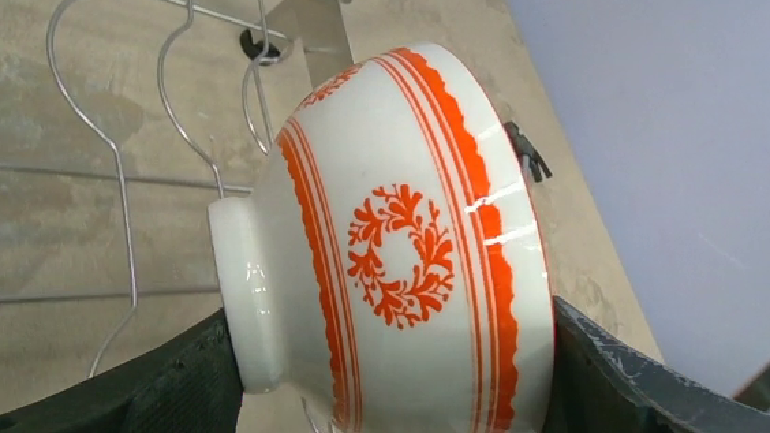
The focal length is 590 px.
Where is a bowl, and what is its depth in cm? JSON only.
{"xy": [392, 221], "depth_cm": 10.7}
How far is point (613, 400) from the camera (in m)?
0.09
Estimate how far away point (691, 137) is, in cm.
61.8
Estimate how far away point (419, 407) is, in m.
0.11
